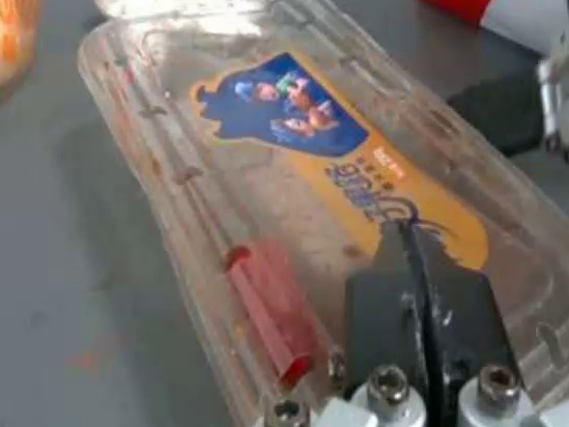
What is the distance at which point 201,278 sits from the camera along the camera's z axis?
0.180 metres

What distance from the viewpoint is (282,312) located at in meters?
0.165

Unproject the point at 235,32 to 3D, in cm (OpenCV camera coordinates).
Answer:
(-2.6, -7.6, 29.7)

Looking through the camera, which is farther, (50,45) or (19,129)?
(50,45)

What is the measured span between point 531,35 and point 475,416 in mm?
277

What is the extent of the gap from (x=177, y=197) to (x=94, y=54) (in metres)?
0.100

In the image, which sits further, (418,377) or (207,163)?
(207,163)

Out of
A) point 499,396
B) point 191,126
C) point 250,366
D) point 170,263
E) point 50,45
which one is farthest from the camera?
point 50,45

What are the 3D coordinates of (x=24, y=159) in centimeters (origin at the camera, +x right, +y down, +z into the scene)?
(-10.7, -1.6, 23.0)

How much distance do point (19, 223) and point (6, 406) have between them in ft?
0.222

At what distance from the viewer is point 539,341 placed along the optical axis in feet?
0.537

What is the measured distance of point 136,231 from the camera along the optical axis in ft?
0.658

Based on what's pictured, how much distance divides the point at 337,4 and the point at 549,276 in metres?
0.230

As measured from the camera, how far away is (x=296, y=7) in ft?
1.104

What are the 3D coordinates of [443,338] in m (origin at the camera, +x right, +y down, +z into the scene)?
(0.034, 0.020, 0.103)

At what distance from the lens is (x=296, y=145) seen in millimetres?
230

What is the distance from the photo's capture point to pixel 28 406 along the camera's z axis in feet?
0.491

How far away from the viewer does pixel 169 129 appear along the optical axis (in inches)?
9.52

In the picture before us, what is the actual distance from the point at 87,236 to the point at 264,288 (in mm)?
71

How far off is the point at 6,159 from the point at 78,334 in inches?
3.63

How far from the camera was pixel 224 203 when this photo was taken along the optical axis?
0.684 ft

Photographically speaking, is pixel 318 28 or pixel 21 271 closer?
pixel 21 271

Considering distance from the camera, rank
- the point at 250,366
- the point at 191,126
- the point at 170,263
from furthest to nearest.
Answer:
the point at 191,126
the point at 170,263
the point at 250,366
